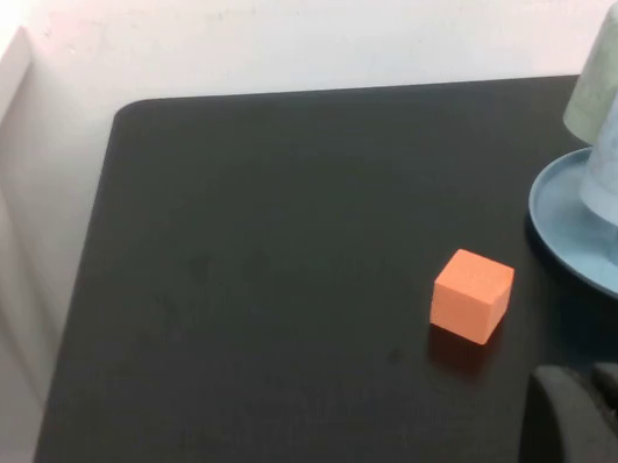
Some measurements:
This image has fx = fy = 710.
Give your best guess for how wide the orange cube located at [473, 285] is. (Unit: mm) 45
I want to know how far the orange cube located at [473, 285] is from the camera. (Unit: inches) 15.4
